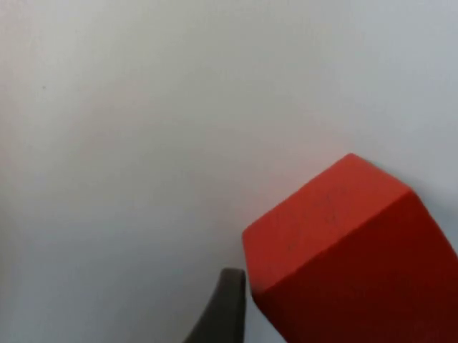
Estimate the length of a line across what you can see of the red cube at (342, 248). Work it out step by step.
Physical size ≈ 6.0 cm
Edges: (245, 248), (452, 248)
Apparent size = 452 - 245 = 207 px
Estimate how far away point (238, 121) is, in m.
0.152
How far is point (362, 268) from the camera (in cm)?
11.3
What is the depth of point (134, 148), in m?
0.153
